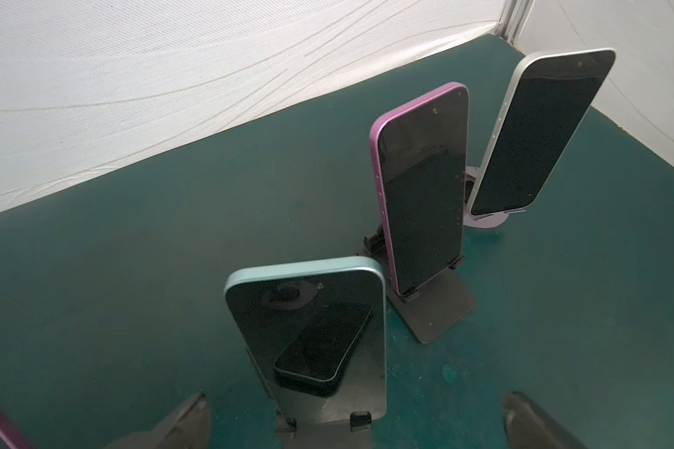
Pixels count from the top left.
- Of the pink phone at pixel <420, 189> and the teal-edged phone at pixel <306, 336>, how many sit further right in the photo than the teal-edged phone at pixel <306, 336>: one or none?
= one
- Suppose a robot labels objects in order along a horizontal pass, and the teal-edged phone at pixel <306, 336> gets an earlier label than the pink phone at pixel <420, 189>. Did it start at the left or right?
= left
